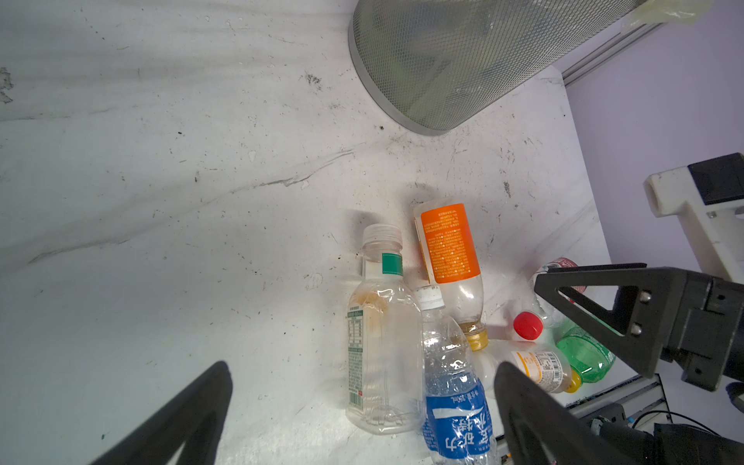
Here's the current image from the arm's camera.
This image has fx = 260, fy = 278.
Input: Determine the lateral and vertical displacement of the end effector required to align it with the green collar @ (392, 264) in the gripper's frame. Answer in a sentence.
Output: Go 0.029 m to the right and 0.052 m down.
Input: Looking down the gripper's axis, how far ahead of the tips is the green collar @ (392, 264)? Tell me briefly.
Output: Still 0.146 m.
